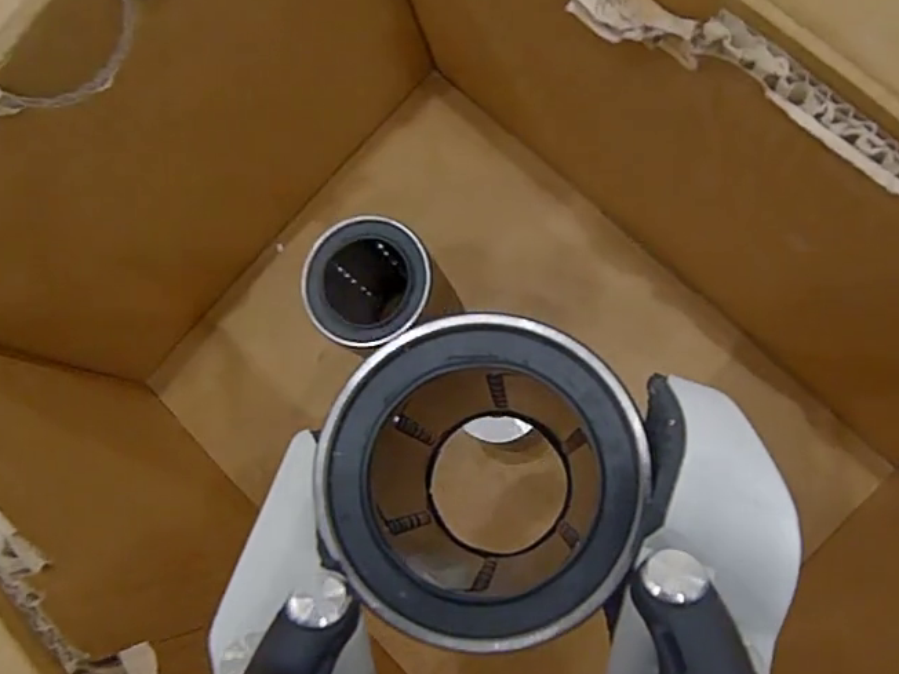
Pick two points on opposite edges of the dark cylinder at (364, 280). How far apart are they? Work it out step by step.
Actual size ≈ 5.1 cm
Endpoints: (309, 316), (423, 244)
Apparent size = √((423 - 309)² + (316 - 244)²) = 135 px
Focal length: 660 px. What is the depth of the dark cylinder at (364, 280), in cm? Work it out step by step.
Distance = focal length × actual size / apparent size = 660 × 5.1 / 135 = 24.9 cm
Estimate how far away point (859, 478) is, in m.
0.275
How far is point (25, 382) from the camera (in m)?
0.244
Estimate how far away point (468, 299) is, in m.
0.311
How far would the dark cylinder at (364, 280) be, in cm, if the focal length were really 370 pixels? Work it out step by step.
Distance = focal length × actual size / apparent size = 370 × 5.1 / 135 = 14.0 cm
